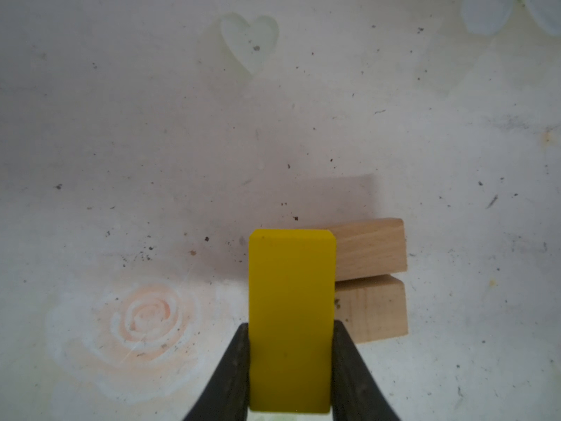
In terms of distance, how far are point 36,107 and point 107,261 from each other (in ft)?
0.274

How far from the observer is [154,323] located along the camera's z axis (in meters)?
0.134

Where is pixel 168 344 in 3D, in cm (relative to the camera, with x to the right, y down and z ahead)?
(-6.0, 6.8, 13.4)

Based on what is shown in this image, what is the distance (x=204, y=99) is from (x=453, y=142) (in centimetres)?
15.7

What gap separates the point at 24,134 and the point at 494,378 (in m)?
0.307

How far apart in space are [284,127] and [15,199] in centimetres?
14.4

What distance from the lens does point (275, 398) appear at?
8.3 centimetres

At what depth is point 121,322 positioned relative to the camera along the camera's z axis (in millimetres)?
132

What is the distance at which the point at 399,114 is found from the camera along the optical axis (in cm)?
14.4

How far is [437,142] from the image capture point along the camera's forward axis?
5.77 inches

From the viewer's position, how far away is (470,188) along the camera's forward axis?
5.86 inches

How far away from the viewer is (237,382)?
0.070 m

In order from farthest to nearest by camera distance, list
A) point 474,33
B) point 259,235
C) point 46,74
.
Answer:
point 474,33 → point 46,74 → point 259,235

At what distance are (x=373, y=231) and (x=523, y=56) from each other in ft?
0.550

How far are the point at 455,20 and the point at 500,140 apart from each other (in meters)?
0.080

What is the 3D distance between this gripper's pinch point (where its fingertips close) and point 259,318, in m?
0.021

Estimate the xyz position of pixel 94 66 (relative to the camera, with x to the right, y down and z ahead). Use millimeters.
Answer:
(-100, -73, 130)

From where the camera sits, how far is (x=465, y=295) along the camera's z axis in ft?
0.490

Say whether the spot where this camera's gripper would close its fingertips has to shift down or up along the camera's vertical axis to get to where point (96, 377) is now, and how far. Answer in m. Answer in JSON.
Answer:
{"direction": "down", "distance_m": 0.034}

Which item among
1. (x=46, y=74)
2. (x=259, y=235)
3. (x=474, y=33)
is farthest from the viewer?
(x=474, y=33)

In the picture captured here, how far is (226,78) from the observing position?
0.135 m

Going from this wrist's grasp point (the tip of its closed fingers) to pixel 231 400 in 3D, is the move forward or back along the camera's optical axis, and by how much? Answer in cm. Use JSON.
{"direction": "back", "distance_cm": 3.1}

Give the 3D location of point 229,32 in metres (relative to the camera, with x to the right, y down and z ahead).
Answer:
(-0.029, -0.096, 0.135)

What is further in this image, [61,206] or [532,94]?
[532,94]

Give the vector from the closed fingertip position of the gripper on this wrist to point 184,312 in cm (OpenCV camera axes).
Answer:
(-5.6, 0.5, 3.9)

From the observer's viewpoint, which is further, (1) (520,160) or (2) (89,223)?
(1) (520,160)

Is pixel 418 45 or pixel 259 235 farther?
pixel 418 45
